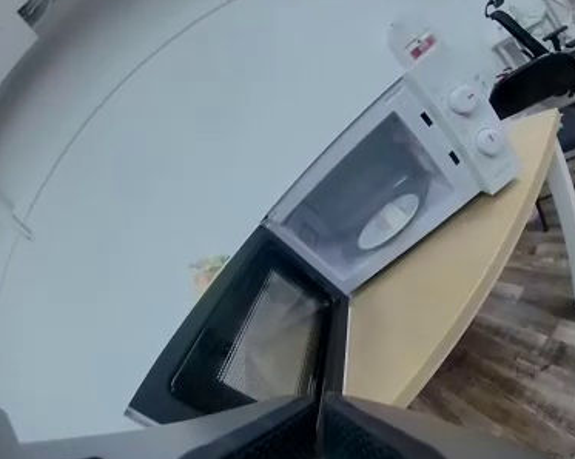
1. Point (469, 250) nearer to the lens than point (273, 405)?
no
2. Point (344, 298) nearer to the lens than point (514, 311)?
yes
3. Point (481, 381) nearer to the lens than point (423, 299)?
no
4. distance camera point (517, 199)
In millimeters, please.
The camera is 275 millimeters from point (517, 199).
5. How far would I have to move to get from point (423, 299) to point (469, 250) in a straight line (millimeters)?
Roughly 109 millimeters.
